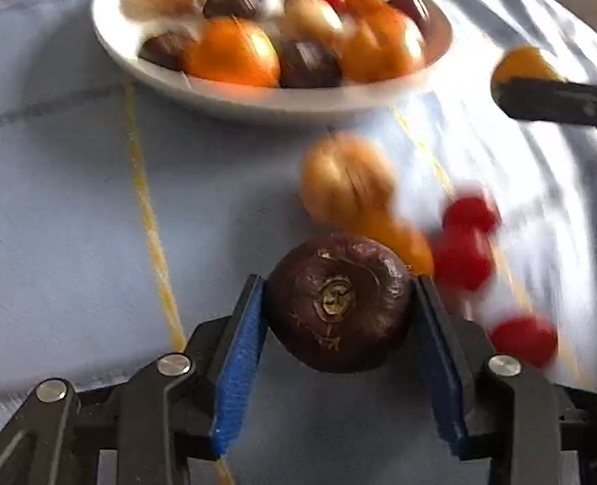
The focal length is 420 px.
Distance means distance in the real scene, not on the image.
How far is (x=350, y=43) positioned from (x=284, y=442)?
18.7cm

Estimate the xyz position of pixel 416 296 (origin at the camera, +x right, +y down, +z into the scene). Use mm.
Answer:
(32, 16, 112)

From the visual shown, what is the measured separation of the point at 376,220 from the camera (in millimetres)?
167

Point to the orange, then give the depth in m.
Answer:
[525,66], 0.151 m

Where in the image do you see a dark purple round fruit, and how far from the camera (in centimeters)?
(341, 300), 10.9 centimeters

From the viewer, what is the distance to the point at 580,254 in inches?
8.02

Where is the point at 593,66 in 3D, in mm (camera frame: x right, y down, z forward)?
(309, -177, 332)

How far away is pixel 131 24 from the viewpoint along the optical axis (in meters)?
0.240

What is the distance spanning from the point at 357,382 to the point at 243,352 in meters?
0.078

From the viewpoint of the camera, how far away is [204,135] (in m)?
0.215

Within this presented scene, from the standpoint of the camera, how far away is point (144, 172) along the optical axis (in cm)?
19.8

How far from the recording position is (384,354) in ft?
0.349

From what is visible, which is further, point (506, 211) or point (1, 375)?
point (506, 211)

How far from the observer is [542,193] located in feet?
0.746

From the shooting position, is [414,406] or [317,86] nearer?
[414,406]

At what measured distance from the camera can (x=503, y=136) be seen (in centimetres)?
25.3

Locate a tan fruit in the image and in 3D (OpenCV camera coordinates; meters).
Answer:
(344, 178), at (0.019, -0.026, 0.172)

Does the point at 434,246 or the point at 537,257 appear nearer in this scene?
the point at 434,246

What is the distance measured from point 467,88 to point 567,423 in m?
0.272

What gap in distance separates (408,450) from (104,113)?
0.226 m
